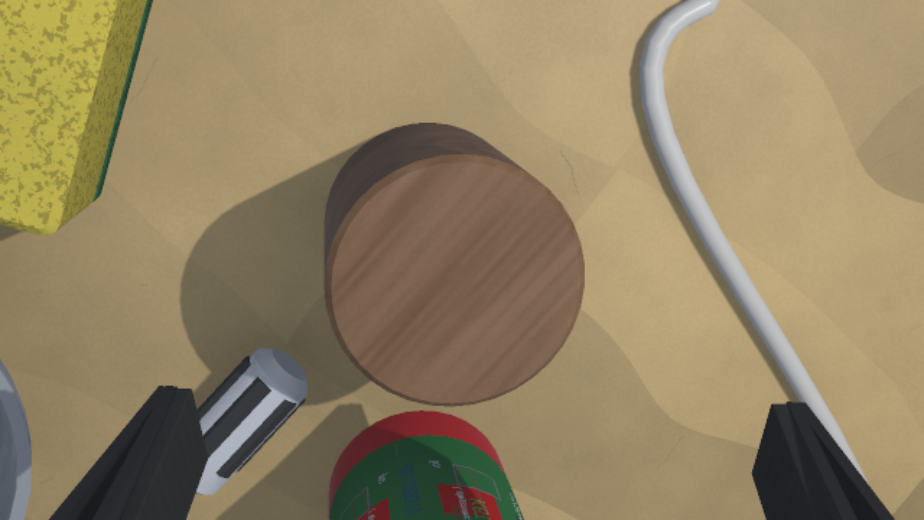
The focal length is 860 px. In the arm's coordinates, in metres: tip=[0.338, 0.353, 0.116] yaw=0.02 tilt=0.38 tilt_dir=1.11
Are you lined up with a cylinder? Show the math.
Cylinder: at (448, 266)
Where the gripper would land: (444, 338)
Offset right in the image ≈ 0.000 m
Offset up in the image ≈ 0.016 m
Image right, in the arm's axes = (cos(yaw), sin(yaw)) = (cos(0.02), sin(0.02)) = (1.000, 0.020)
Image up, in the arm's axes = (-sin(yaw), cos(yaw)) = (-0.020, 1.000)
Move = offset right × image right + offset up × image up = 0.000 × (1.000, 0.020) + 0.016 × (-0.020, 1.000) = (0.000, 0.016) m
Goal = tip + move = (0.338, 0.353) + (0.000, 0.016) = (0.338, 0.369) m
Length of the move = √(0.000² + 0.016²) = 0.016 m
Lined up (within 0.02 m)? 0.016 < 0.02, so yes
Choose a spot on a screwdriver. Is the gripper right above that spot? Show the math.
Screwdriver: at (247, 412)
Where the gripper would land: (444, 338)
Offset right in the image ≈ -0.044 m
Offset up in the image ≈ -0.031 m
Image right, in the arm's axes = (cos(yaw), sin(yaw)) = (cos(0.02), sin(0.02)) = (1.000, 0.020)
Image up, in the arm's axes = (-sin(yaw), cos(yaw)) = (-0.020, 1.000)
Move = offset right × image right + offset up × image up = -0.044 × (1.000, 0.020) + (-0.031) × (-0.020, 1.000) = (-0.043, -0.032) m
Goal = tip + move = (0.338, 0.353) + (-0.043, -0.032) = (0.295, 0.321) m
Length of the move = √((-0.043)² + (-0.032)²) = 0.054 m
Lined up (within 0.02 m)? 0.054 ≥ 0.02, so no
